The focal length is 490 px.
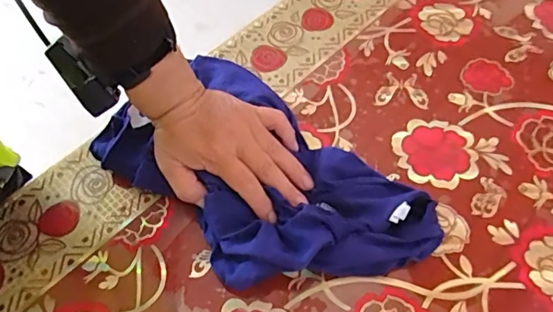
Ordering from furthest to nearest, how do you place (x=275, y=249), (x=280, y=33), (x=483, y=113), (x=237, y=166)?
(x=280, y=33) > (x=483, y=113) > (x=237, y=166) > (x=275, y=249)

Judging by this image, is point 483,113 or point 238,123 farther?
point 483,113

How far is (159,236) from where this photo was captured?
42.3cm

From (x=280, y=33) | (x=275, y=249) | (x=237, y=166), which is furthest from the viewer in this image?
(x=280, y=33)

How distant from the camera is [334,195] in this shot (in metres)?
0.417

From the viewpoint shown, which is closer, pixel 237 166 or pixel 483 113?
pixel 237 166

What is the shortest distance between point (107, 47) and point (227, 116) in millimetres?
116

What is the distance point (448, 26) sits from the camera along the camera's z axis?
54.9 centimetres

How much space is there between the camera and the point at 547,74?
50.7cm

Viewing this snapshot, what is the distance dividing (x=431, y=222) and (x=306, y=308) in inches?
4.92

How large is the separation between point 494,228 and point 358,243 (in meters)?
0.127

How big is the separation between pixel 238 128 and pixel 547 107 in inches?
12.22

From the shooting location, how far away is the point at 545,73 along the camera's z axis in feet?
1.666

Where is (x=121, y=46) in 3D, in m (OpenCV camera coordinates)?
(-0.122, -0.086, 0.382)

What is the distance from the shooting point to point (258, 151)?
0.422m

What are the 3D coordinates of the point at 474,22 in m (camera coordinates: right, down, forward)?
(0.226, -0.152, 0.553)

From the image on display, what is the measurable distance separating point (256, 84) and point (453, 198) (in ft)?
0.718

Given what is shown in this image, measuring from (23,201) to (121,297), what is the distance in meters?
0.137

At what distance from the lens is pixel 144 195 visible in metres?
0.445

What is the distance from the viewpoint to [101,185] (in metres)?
0.452

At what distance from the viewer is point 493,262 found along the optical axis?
0.402 metres

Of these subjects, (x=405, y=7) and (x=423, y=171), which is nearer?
(x=423, y=171)

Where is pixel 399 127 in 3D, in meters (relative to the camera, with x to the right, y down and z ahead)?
(0.121, -0.028, 0.477)
